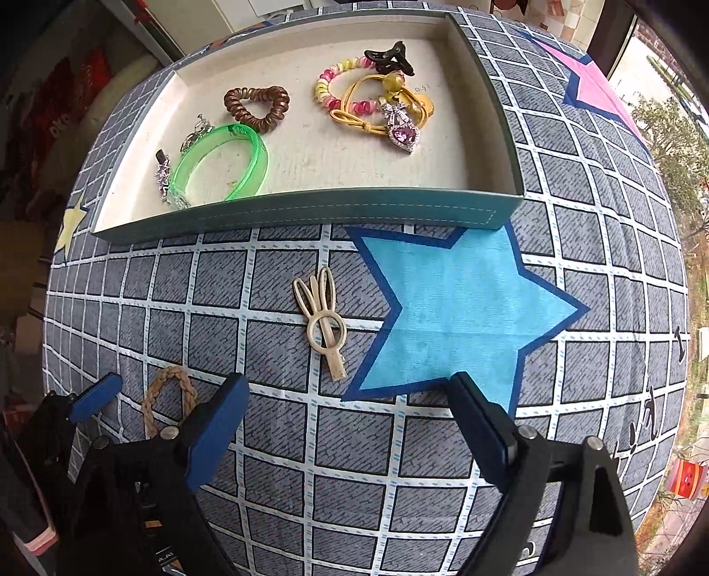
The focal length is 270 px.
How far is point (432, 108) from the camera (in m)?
0.133
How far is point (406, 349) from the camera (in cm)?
12.5
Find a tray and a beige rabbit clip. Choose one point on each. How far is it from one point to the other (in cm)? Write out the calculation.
Tray: pixel (331, 170), depth ≈ 14.2 cm
Beige rabbit clip: pixel (318, 309), depth ≈ 13.3 cm
Difference in the image plane ≈ 7.8 cm
Depth difference = 14.2 − 13.3 = 0.9 cm
Straight-line distance = √(difference in the image plane² + depth difference²) = √(7.8² + 0.9²) = 7.9 cm
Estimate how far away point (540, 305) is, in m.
0.115
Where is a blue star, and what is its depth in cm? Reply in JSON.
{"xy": [466, 305], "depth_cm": 12.3}
